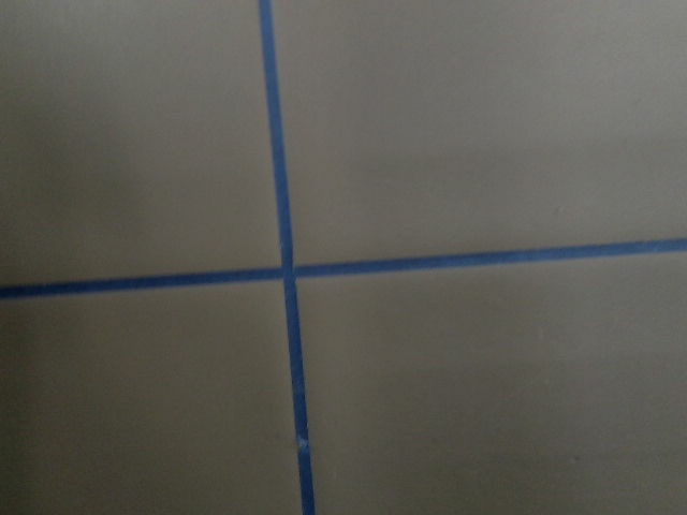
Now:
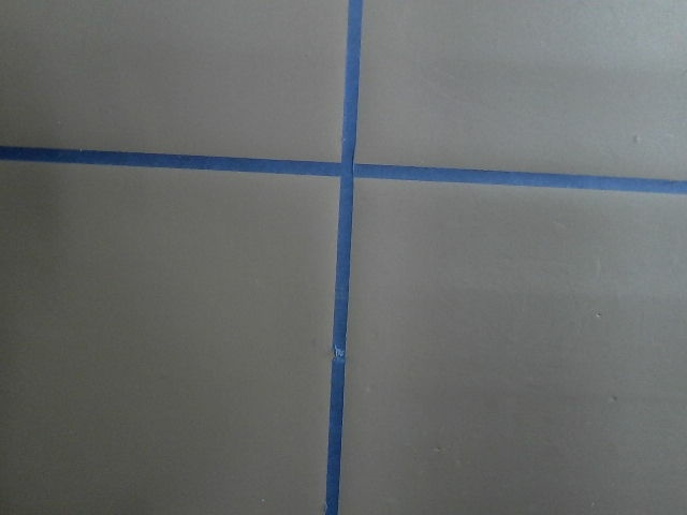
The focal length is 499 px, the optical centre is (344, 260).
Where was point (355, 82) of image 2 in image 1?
[285, 191]
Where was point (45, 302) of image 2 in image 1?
[29, 425]
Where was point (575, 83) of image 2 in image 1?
[492, 165]
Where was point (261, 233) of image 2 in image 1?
[216, 340]
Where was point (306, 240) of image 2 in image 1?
[258, 342]
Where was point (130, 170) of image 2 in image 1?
[90, 296]
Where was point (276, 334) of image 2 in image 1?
[241, 432]
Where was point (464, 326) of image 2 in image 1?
[417, 406]
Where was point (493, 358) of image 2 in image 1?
[449, 434]
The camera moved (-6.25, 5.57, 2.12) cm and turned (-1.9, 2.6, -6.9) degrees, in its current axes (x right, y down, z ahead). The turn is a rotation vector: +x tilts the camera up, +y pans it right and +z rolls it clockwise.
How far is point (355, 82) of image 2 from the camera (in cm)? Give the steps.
In image 1: (285, 191)
Lens distortion: small
Without the rotation = (285, 191) rotated by (1.9, -2.6, 6.9) degrees = (271, 166)
Shift in x = 271 - 355 = -84 px
Pixels from centre = 271 - 344 = -73 px
Depth = (focal length · move right - pixels from centre · move ahead) / shift = (499 · (-6.25) - (-73) · 2.12) / (-84) = (-3118.75 - (-154.76)) / (-84) = -2963.99 / (-84) = 35.3 cm
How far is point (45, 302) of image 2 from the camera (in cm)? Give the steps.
In image 1: (29, 425)
Lens distortion: small
Without the rotation = (29, 425) rotated by (1.9, -2.6, 6.9) degrees = (-18, 371)
Shift in y = 371 - 302 = 69 px
Pixels from centre = 371 - 260 = 111 px
Depth = (focal length · move down - pixels from centre · move ahead) / shift = (499 · 5.57 - 111 · 2.12) / 69 = (2779.43 - 235.32) / 69 = 2544.11 / 69 = 36.9 cm
